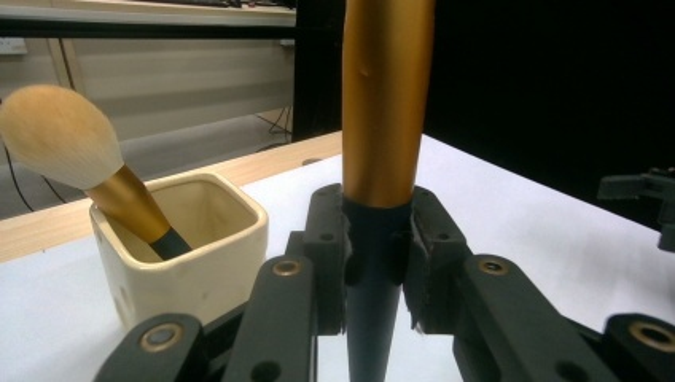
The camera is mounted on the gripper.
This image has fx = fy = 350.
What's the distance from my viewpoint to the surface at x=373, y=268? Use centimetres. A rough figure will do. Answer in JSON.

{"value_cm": 9}

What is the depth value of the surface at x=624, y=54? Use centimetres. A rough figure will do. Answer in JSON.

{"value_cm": 76}

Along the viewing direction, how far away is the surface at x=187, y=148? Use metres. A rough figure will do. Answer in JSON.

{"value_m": 1.66}

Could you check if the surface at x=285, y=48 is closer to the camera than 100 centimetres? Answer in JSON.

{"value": false}

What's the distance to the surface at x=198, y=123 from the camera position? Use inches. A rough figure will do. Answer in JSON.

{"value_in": 62}

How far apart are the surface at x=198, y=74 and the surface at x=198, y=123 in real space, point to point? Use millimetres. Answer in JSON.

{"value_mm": 224}

